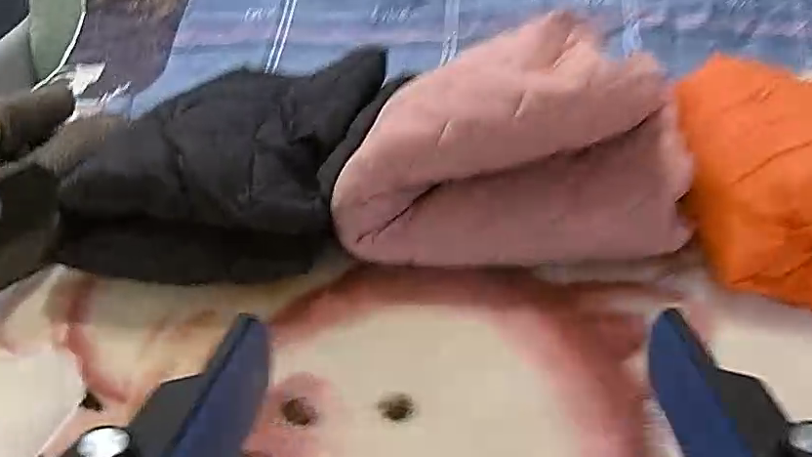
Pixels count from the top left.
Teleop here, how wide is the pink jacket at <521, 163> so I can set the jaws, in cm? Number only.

22.1

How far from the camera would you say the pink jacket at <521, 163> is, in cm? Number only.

40.8

